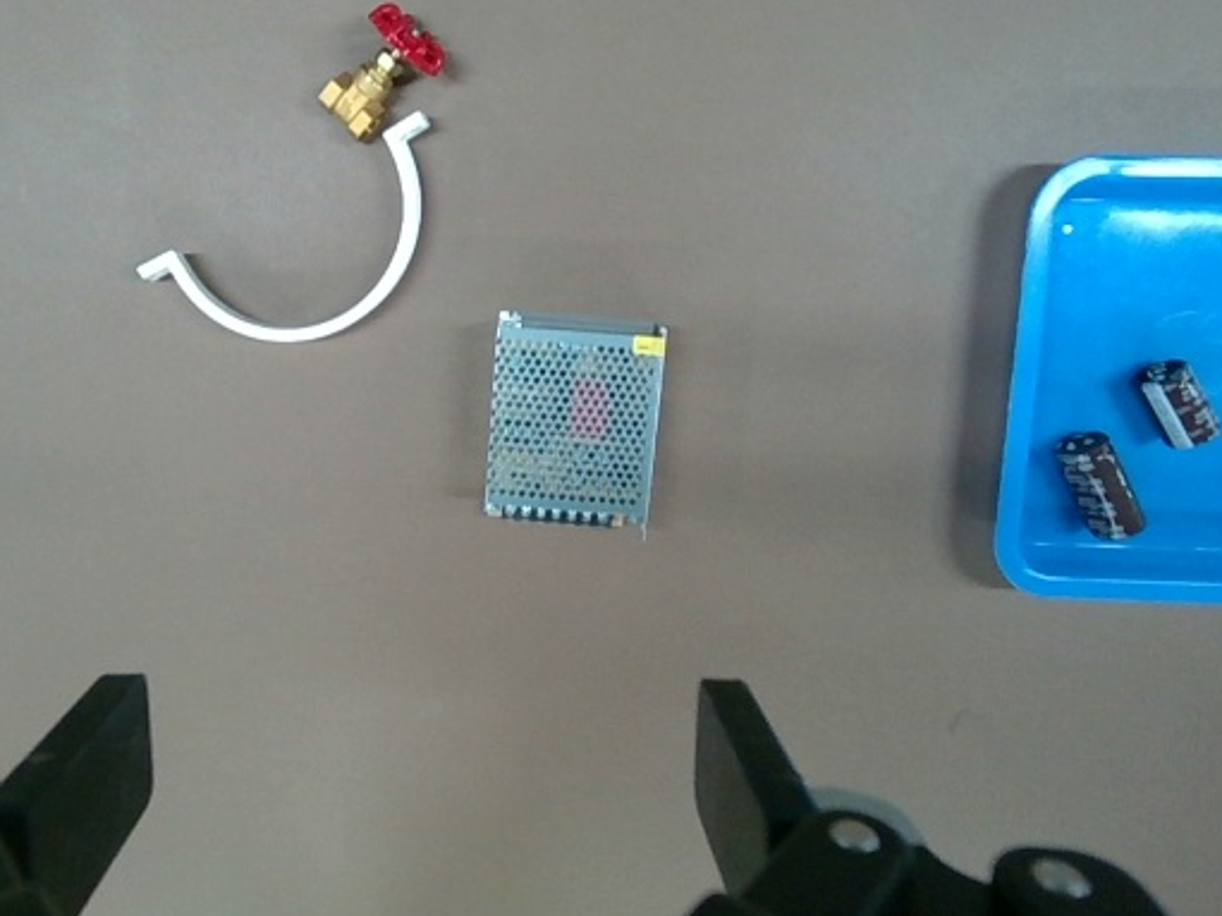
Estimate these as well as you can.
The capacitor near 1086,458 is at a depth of 0.549 m.
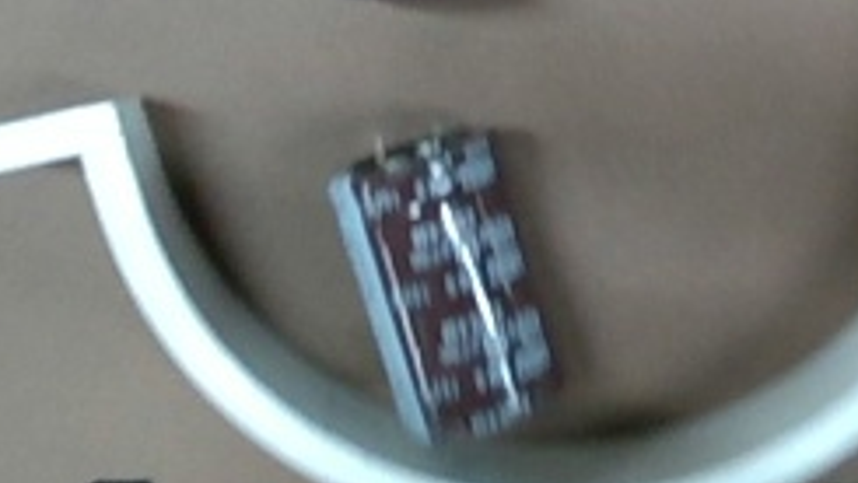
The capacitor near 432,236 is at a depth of 0.225 m.
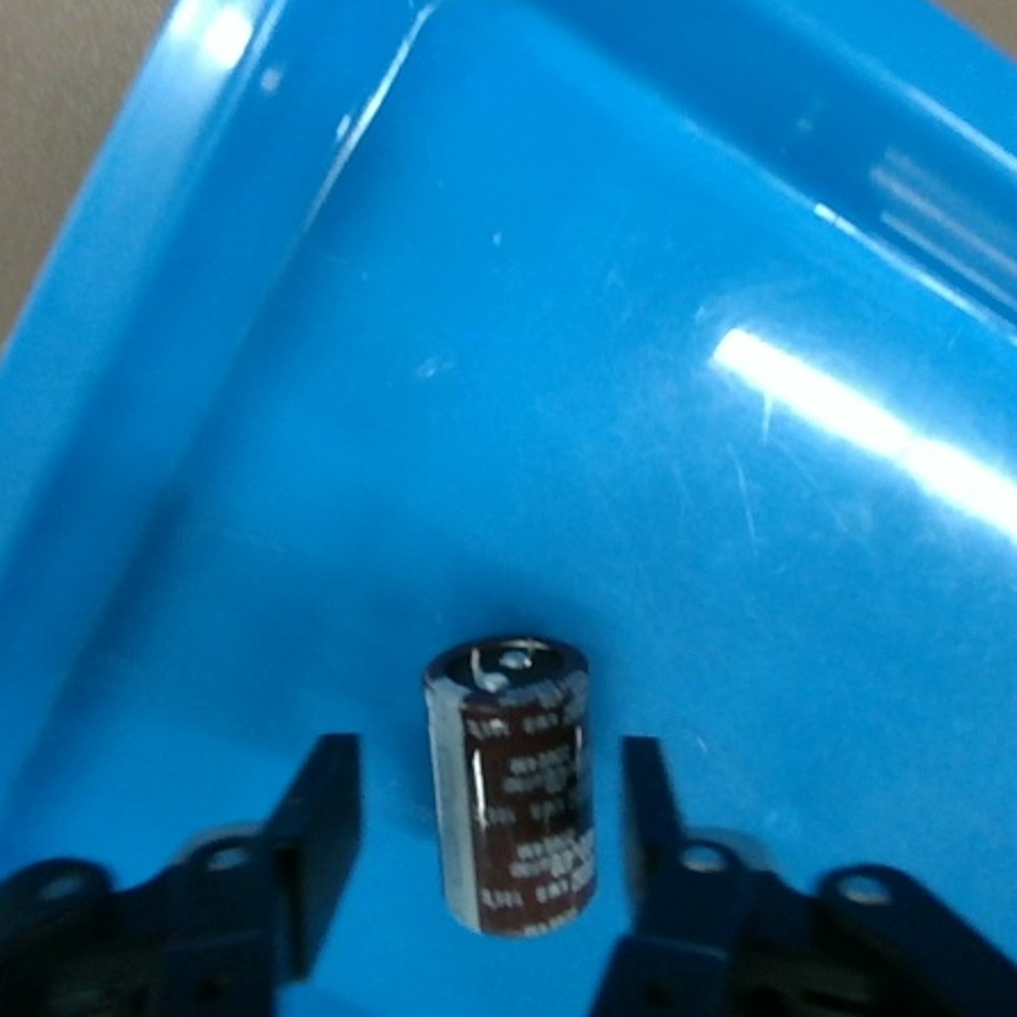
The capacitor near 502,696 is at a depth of 0.152 m.
